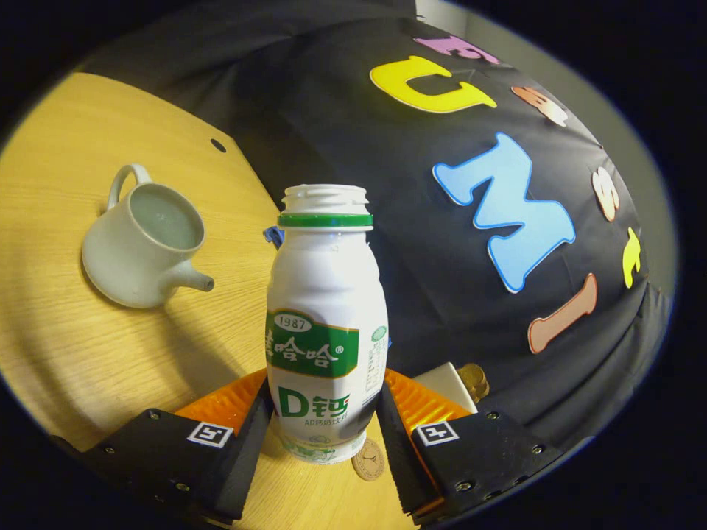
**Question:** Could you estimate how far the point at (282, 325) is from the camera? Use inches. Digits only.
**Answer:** 3.3

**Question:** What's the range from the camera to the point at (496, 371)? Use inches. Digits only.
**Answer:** 19.2

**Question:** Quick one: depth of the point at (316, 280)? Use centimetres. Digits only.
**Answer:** 8.2

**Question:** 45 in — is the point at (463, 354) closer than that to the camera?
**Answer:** yes

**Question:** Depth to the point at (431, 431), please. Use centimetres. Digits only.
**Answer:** 6.5

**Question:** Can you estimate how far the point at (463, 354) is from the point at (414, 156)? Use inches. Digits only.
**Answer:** 20.9

